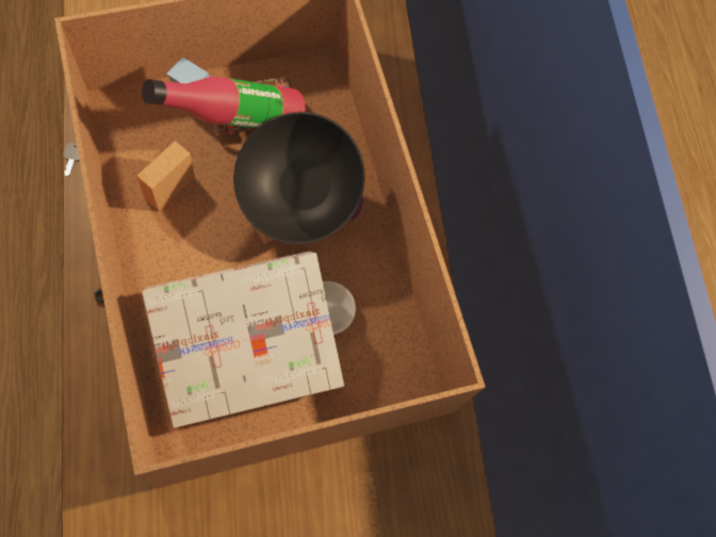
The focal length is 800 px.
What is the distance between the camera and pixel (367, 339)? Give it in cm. approx. 110.1cm
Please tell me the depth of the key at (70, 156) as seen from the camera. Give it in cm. approx. 115.1cm
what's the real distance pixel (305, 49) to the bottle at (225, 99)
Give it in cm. approx. 28.3cm
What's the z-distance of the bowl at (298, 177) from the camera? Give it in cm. approx. 111.9cm
